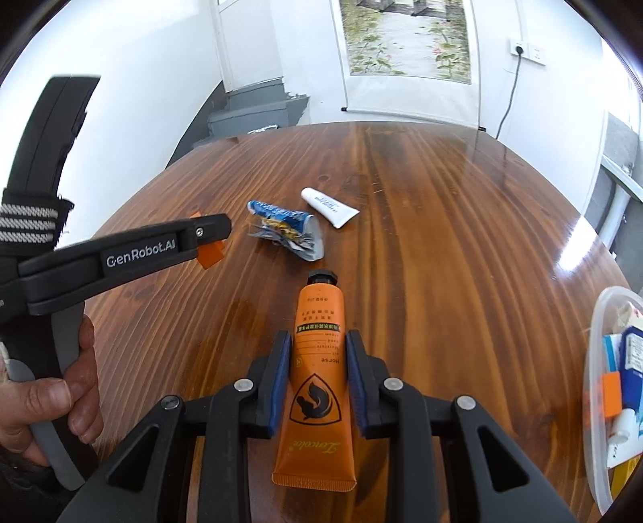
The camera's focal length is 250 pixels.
Distance of the brick at <211, 254> from the lens?
Answer:
17.1 cm
between the wrapper at <287, 230> and the orange hand-cream tube at <316, 370> which is further from camera
Answer:
the wrapper
So which is further, point <377, 84> or point <301, 169>?
Answer:
point <377, 84>
From where this photo was taken, how far away is point <134, 116>?
Answer:
106.6 cm
How much further from the lens than point <444, 202> is point <162, 136>?
Answer:
109.4 cm
Depth estimate for point <525, 223>, please.
Answer:
22.0 cm
If I drew a straight line from the wrapper at <287, 230> to the orange hand-cream tube at <316, 370>, how long would it be?
Answer:
13.4 cm
